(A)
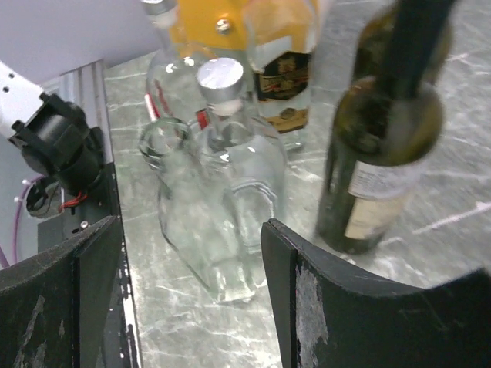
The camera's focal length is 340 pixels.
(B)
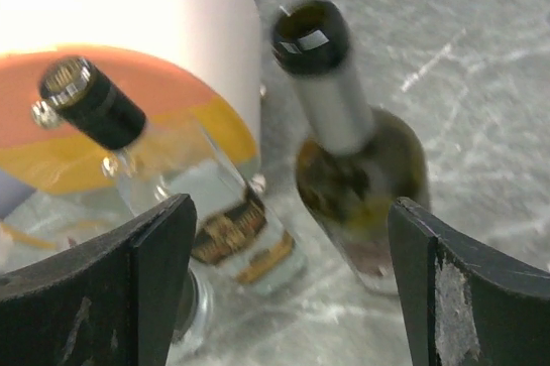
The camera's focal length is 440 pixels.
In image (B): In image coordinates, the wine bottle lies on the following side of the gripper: right.
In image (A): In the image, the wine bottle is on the right.
